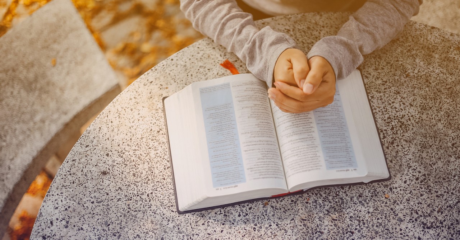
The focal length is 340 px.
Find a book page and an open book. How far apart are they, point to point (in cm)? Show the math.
Book page: pixel (238, 136), depth ≈ 49.1 cm
Open book: pixel (266, 141), depth ≈ 48.7 cm
Difference in the image plane ≈ 4.2 cm
Depth difference = 49.1 − 48.7 = 0.4 cm
Distance = √(difference in the image plane² + depth difference²) = √(4.2² + 0.4²) = 4.2 cm
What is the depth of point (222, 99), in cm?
51.3
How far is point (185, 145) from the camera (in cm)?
50.8
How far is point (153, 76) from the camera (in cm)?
57.6
